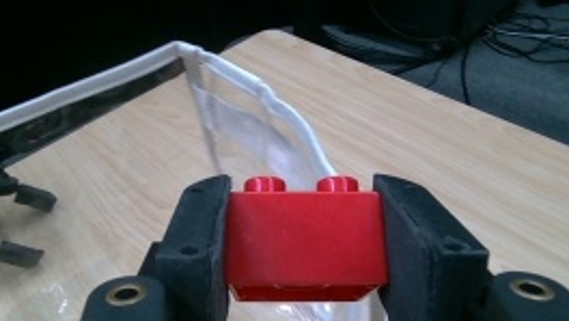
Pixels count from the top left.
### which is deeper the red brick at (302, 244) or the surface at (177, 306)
The red brick at (302, 244).

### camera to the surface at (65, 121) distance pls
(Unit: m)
0.292 m.

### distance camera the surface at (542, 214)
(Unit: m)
0.442 m.

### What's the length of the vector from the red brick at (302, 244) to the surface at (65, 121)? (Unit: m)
0.246 m.

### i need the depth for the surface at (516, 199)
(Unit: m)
0.458 m.

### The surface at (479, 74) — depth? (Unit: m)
1.754 m.

